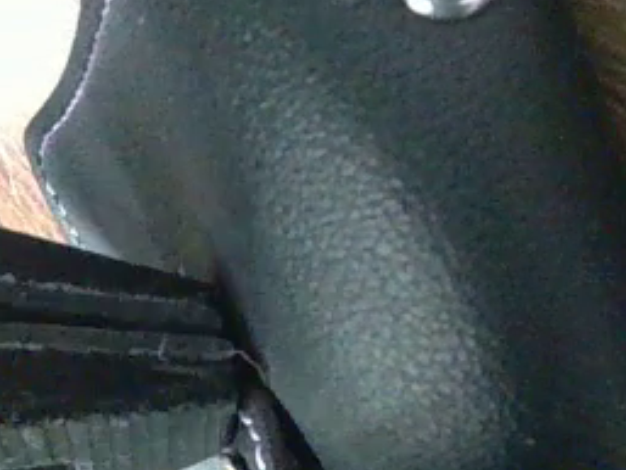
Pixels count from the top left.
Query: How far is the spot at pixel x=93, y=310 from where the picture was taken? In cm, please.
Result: 8.3 cm
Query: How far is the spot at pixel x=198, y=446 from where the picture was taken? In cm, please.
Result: 9.1 cm
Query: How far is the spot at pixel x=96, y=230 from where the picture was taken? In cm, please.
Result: 11.0 cm
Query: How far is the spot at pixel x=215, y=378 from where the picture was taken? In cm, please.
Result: 8.6 cm
